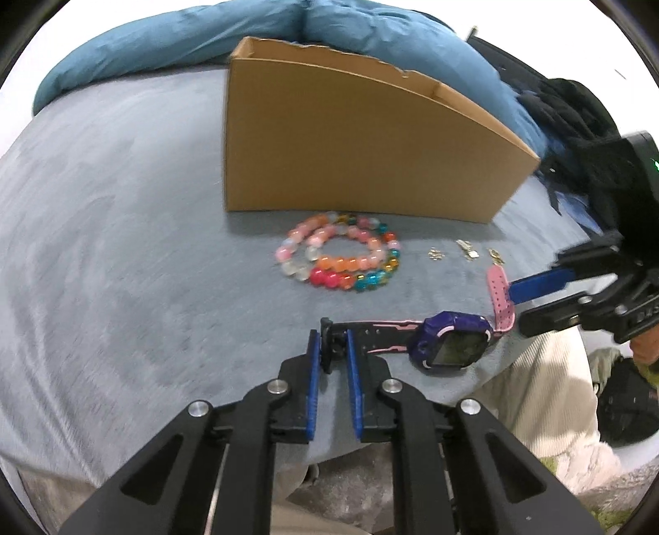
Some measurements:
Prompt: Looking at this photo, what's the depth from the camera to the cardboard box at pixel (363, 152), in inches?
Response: 6 in

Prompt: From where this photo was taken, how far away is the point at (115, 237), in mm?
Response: 135 mm

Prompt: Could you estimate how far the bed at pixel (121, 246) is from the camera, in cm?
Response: 13 cm

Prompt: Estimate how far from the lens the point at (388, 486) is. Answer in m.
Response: 0.49 m

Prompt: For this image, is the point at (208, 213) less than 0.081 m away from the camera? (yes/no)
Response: No

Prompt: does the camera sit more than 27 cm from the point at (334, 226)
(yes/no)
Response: No

